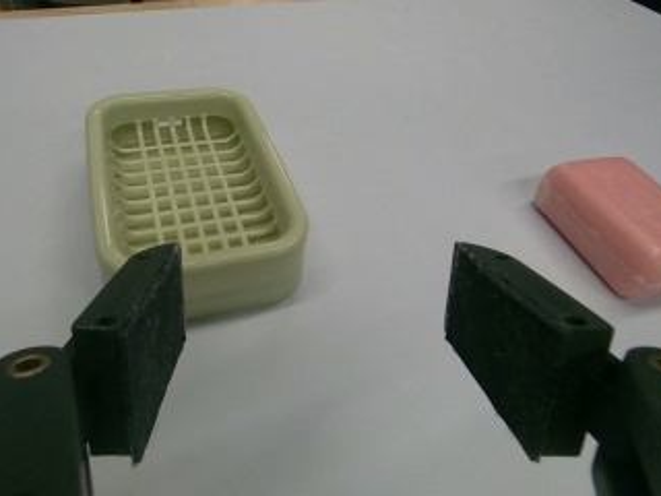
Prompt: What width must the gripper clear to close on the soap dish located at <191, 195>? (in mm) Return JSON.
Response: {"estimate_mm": 84}

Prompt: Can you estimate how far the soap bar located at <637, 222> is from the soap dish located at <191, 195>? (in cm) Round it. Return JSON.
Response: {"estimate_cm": 21}

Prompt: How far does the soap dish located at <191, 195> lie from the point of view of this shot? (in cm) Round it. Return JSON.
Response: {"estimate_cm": 21}

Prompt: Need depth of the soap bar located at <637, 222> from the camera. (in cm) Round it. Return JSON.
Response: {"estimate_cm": 21}

